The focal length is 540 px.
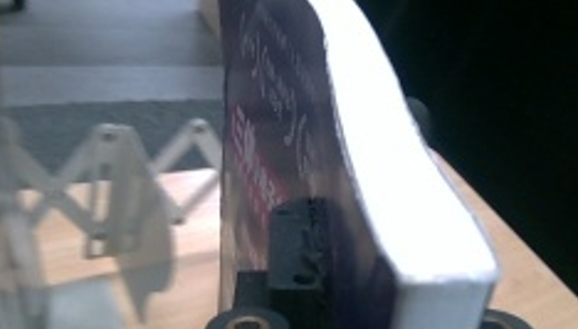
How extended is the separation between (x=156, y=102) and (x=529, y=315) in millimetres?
1397

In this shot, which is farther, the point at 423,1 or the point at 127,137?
the point at 423,1

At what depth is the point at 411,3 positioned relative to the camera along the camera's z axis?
5.164ft

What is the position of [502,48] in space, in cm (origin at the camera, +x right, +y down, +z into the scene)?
(57.6, -31.1, 148.5)

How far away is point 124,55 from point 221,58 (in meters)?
0.369

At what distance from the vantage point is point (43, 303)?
393mm

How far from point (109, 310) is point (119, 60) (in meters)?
1.576

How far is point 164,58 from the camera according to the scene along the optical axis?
1.956 m

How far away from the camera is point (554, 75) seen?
1.328 metres

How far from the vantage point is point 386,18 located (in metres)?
1.617

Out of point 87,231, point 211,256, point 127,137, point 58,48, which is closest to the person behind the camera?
point 127,137

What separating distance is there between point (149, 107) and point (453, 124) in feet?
3.092

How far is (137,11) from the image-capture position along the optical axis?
7.071ft

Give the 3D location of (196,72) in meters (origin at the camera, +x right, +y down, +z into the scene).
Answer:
(-0.333, -0.324, 1.948)

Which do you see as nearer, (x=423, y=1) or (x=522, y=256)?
(x=522, y=256)

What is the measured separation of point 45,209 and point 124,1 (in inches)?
78.24

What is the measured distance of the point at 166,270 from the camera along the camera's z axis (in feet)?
1.102

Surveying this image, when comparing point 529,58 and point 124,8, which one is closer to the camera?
point 529,58

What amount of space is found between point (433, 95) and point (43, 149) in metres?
1.176

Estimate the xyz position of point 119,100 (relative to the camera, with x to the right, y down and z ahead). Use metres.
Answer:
(-0.532, -0.199, 1.689)

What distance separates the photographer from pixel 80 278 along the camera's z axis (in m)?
0.436

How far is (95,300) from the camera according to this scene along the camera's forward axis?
0.423 metres

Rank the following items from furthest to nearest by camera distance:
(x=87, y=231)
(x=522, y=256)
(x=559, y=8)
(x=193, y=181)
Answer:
(x=559, y=8) > (x=522, y=256) > (x=193, y=181) > (x=87, y=231)
